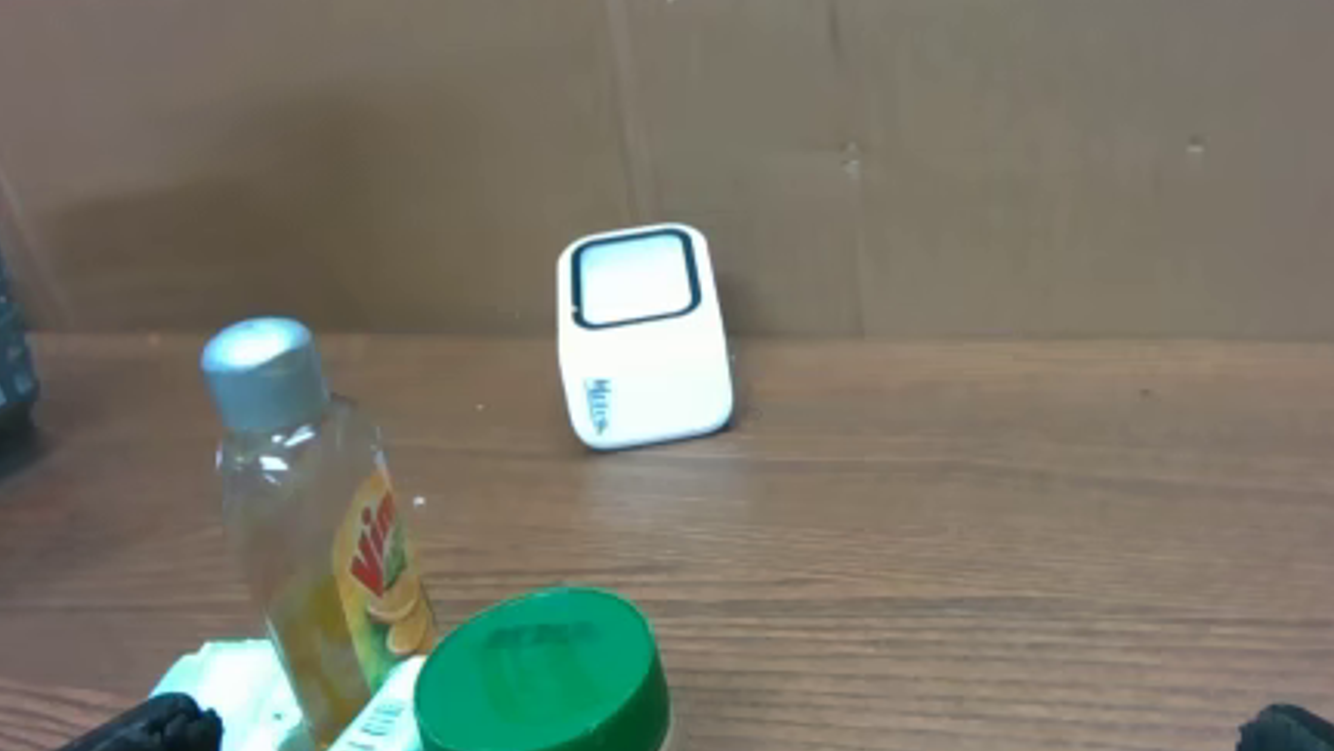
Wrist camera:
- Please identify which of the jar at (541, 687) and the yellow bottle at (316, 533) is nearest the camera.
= jar
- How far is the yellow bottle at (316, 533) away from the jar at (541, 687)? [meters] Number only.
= 0.097
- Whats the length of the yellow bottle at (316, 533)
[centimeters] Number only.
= 12.7
